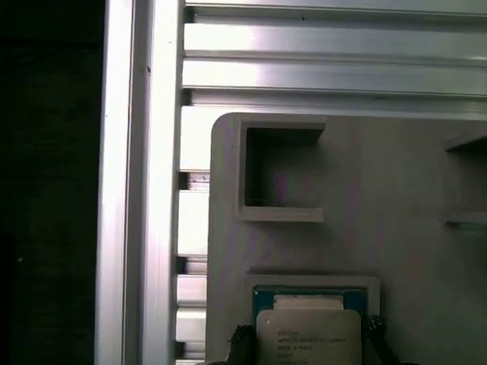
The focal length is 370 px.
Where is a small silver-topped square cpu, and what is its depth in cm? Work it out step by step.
Pixel: (309, 348)
Opposite edges: (258, 356), (361, 356)
Apparent size = 361 - 258 = 103 px
Real size ≈ 4.1 cm
Distance from the camera = focal length * real size / apparent size = 370 * 4.1 / 103 = 14.7 cm
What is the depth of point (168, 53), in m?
0.18
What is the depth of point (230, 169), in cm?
17.2
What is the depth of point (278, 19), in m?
0.18
